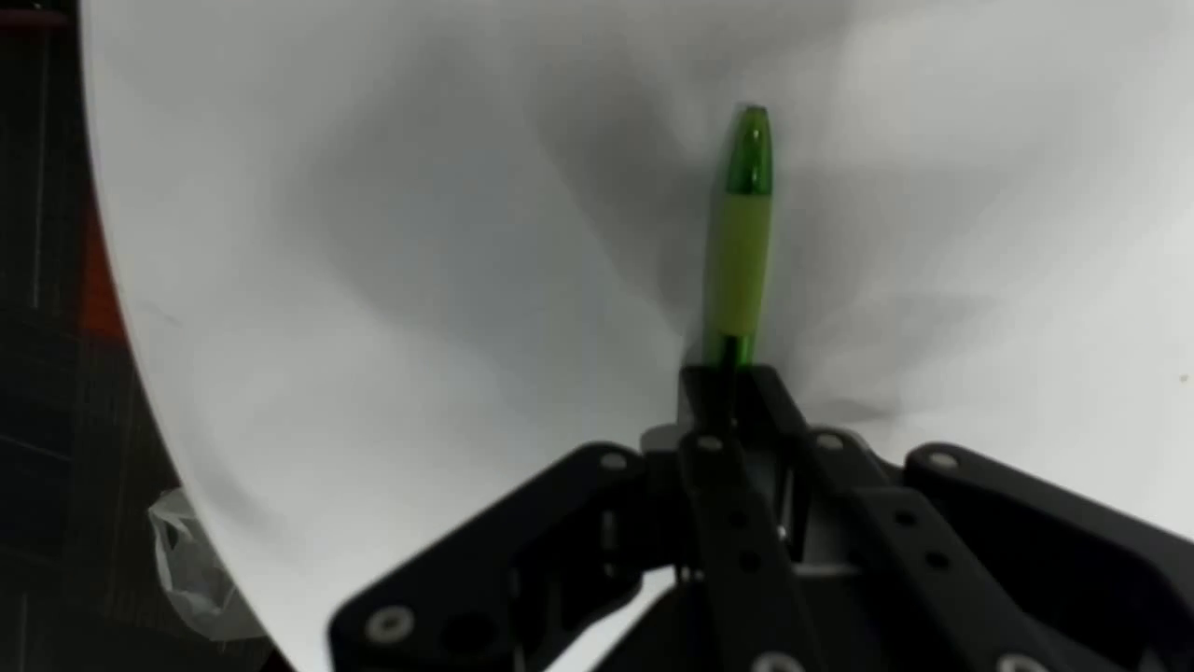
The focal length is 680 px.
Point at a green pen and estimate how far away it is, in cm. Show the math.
Location: (740, 236)
Opposite edges: (727, 366), (751, 106)
Apparent size = sqrt((751 - 727)^2 + (366 - 106)^2) = 261 px
Real size ≈ 5.7 cm
Distance from the camera = focal length * real size / apparent size = 680 * 5.7 / 261 = 14.9 cm
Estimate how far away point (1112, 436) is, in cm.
17.2
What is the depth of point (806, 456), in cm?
12.4
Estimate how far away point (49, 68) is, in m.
0.84
